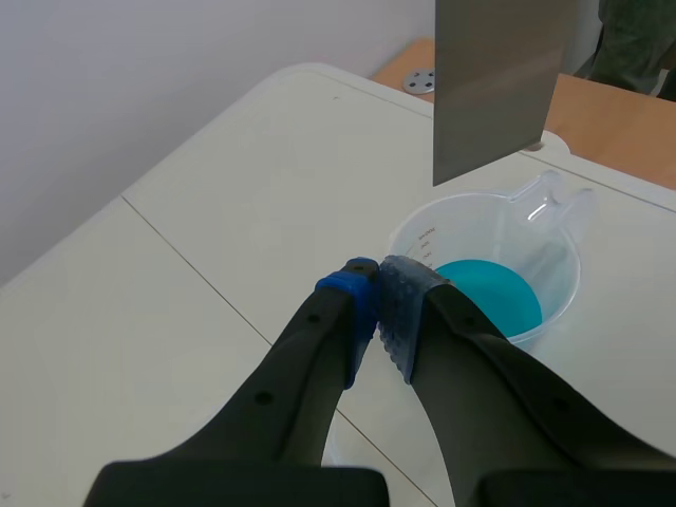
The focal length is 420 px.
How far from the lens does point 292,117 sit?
0.462 meters

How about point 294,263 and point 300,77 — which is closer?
point 294,263

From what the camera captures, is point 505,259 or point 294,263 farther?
point 294,263

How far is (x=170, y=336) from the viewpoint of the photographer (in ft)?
1.105

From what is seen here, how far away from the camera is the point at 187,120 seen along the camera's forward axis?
24.98 inches

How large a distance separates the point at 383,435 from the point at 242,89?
1.968 feet

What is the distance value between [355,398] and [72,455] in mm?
213

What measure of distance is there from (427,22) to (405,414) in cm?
92.7

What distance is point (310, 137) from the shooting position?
435mm

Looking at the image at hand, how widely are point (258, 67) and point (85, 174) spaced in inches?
12.33

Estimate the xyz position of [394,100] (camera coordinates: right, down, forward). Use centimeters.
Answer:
(5.6, -17.0, 43.8)

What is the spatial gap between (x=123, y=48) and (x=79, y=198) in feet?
0.689

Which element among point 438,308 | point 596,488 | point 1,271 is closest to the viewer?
point 596,488

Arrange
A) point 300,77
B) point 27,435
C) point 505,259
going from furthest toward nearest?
point 300,77 → point 27,435 → point 505,259

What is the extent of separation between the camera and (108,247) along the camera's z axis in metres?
0.413

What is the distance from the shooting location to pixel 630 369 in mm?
244

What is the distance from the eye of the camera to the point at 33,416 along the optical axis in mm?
324

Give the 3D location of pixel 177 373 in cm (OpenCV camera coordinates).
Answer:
(-12.5, 8.6, 31.6)

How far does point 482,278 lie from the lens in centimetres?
27.3

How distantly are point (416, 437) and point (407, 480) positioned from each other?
0.024 metres

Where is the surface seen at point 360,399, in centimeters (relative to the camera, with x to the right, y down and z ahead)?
(1.3, 9.1, 27.2)

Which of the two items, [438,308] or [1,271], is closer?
[438,308]

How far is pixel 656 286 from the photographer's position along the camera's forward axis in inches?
10.53
